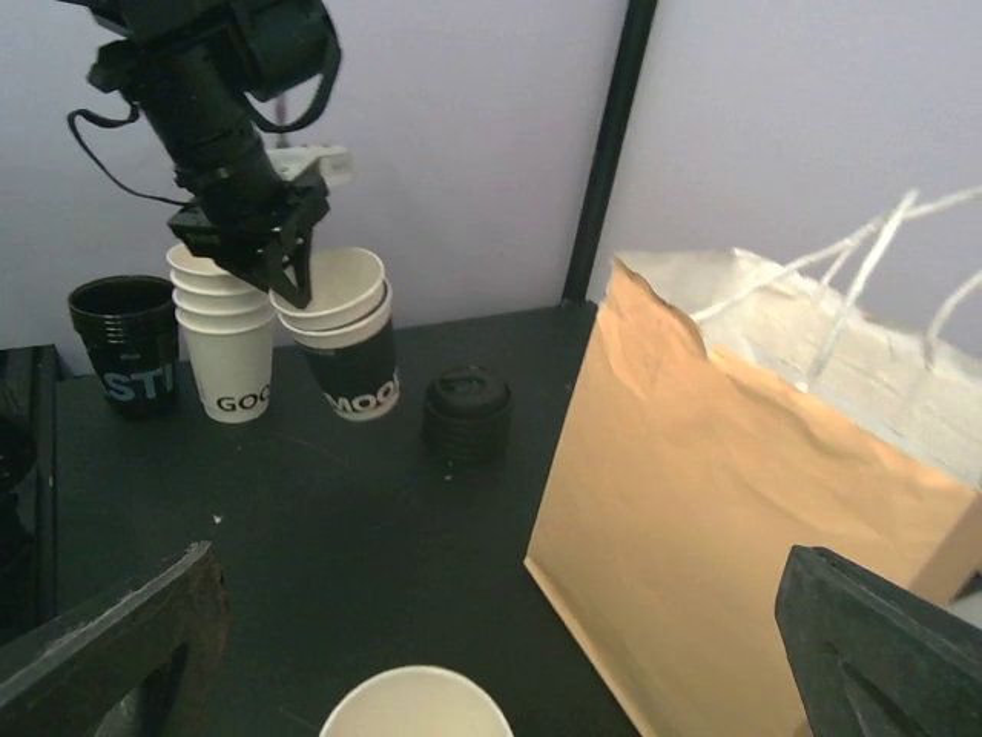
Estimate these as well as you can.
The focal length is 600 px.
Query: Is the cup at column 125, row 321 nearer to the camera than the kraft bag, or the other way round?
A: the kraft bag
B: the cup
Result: A
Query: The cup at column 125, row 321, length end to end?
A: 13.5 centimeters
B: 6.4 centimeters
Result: A
